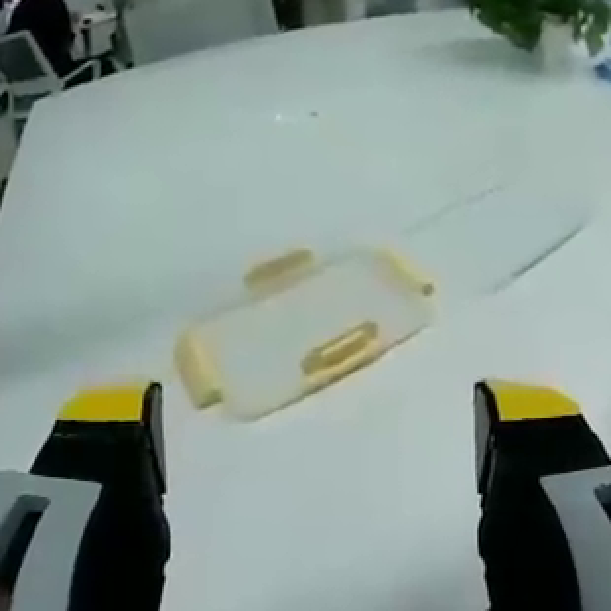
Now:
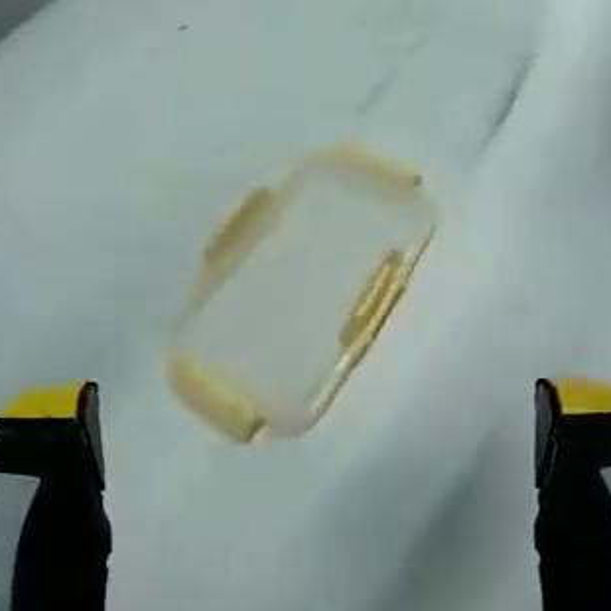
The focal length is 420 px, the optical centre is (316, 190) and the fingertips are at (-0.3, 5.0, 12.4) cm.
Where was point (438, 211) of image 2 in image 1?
[433, 317]
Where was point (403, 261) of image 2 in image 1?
[379, 336]
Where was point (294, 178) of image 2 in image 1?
[337, 258]
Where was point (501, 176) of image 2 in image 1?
[499, 311]
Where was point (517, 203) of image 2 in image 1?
[501, 335]
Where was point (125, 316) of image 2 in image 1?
[167, 299]
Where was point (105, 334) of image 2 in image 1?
[143, 307]
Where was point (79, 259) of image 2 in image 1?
[153, 250]
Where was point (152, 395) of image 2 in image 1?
[159, 356]
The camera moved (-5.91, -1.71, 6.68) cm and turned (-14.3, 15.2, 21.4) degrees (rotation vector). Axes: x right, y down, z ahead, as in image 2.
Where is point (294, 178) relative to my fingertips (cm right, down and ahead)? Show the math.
Match in image 1: (337, 258)
Lens distortion: small
Corrected for the turn = (337, 258) rotated by (14.3, -15.2, -21.4) degrees = (231, 163)
Disparity in x = 231 - 294 = -63 px
Pixels from centre = 231 - 316 = -85 px
Depth = (focal length × move right - pixels from centre × move ahead) / disparity = (420 × (-5.91) - (-85) × 6.68) / (-63) = (-2482.2 - (-567.8)) / (-63) = -1914.4 / (-63) = 30.4 cm
Right of the camera = (x - centre x) × depth / focal length = (294 - 316) × 30.4 / 420 = -1.6 cm
Down from the camera = (y - centre y) × depth / focal length = (178 - 190) × 30.4 / 420 = -0.9 cm
From the fingertips = (right, down, depth) - fingertips = (-1.6, -0.9, 30.4) - (-0.3, 5.0, 12.4) = (-1.3, -5.9, 18.0) cm
Between the fingers? no
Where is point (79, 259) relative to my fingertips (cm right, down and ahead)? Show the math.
Match in image 1: (153, 250)
Lens distortion: too large to triangulate
Estimated depth ≈ 29.0 cm
Right of the camera ≈ -18.7 cm
Down from the camera ≈ 5.4 cm
From the fingertips = (right, down, depth) - fingertips = (-18.7, 5.4, 29.0) - (-0.3, 5.0, 12.4) = (-18.4, 0.4, 16.6) cm
Between the fingers? no
